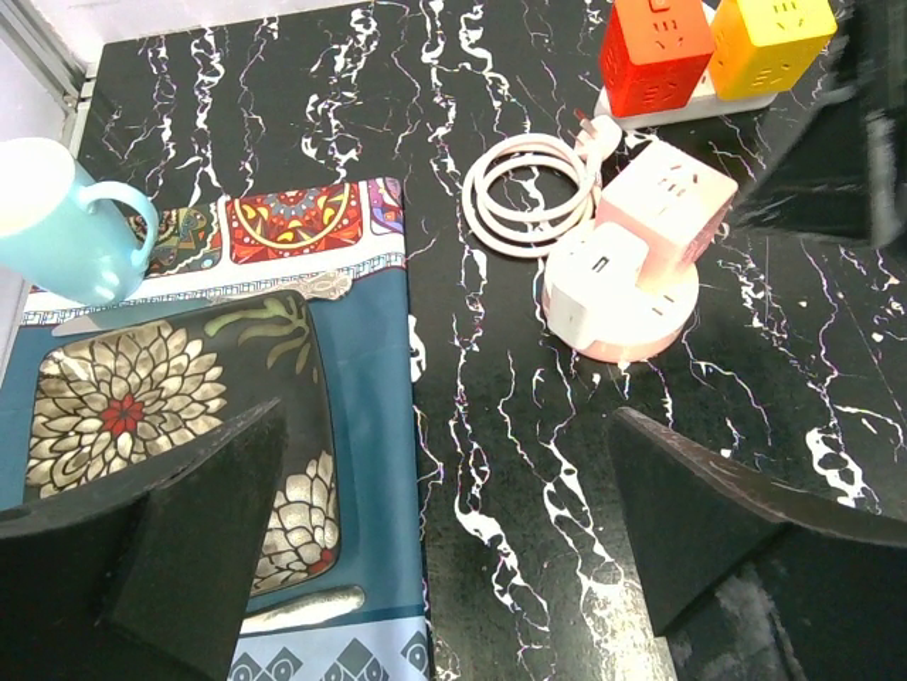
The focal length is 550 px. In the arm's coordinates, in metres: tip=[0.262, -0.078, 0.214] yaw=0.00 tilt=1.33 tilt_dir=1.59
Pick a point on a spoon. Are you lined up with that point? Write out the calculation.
Spoon: at (284, 610)
Going straight down, the gripper lands at: (478, 530)
Error right in the picture ≈ -0.113 m
Error up in the picture ≈ -0.046 m
Picture right, in the arm's axes = (cos(yaw), sin(yaw)) = (cos(0.00), sin(0.00)) = (1.000, 0.000)
Picture up, in the arm's axes = (-sin(yaw), cos(yaw)) = (0.000, 1.000)
Move = error right · picture right + error up · picture up = -0.113 · (1.000, 0.000) + (-0.046) · (0.000, 1.000) = (-0.113, -0.046) m
New position = tip + move = (0.262, -0.078) + (-0.113, -0.046) = (0.149, -0.124) m
Distance to move = √((-0.113)² + (-0.046)²) = 0.122 m
Lined up (within 0.02 m)? 0.122 ≥ 0.02, so no
